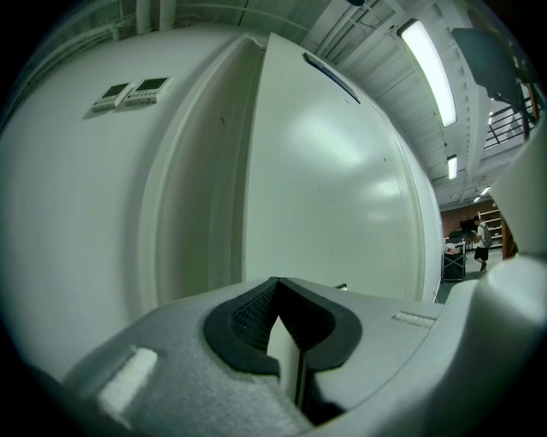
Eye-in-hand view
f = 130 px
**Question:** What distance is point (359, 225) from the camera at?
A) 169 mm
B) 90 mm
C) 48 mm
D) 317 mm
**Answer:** A)

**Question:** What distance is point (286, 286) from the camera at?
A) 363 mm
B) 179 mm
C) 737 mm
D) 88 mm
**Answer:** D)

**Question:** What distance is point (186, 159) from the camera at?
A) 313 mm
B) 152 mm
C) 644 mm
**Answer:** B)

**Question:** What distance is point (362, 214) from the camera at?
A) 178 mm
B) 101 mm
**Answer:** A)

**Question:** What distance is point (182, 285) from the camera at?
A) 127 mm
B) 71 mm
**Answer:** A)

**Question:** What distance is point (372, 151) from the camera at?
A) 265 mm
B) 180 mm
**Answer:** A)

